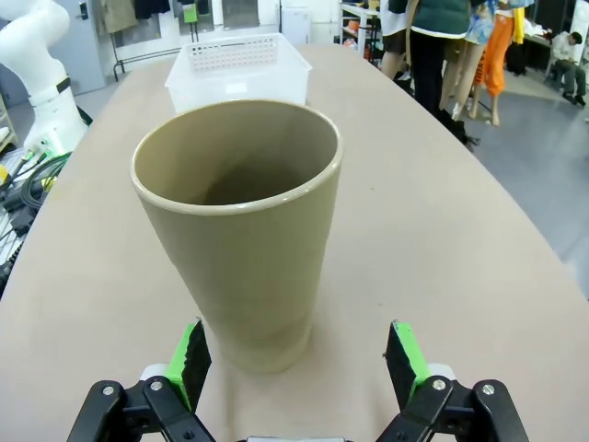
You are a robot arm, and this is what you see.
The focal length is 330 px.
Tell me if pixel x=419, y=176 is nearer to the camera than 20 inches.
Yes.
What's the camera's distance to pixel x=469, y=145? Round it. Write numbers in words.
Eighty-four inches.
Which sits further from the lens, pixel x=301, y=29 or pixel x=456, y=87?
Pixel x=301, y=29.
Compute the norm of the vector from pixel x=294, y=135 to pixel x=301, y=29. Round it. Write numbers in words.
One hundred fifty-five inches.
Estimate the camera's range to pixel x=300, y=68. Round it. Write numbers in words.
Nineteen inches.
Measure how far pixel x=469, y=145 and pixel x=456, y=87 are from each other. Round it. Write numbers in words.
Seventeen inches.
